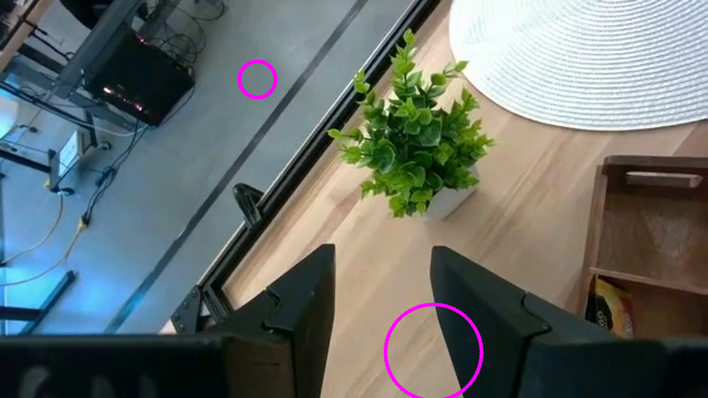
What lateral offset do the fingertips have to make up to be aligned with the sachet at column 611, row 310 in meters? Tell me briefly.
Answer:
About 0.147 m right.
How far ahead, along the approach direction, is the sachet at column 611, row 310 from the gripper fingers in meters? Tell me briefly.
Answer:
0.087 m in the pointing direction.
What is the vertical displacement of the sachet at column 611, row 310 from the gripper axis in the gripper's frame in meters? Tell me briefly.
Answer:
0.082 m down in the wrist view.
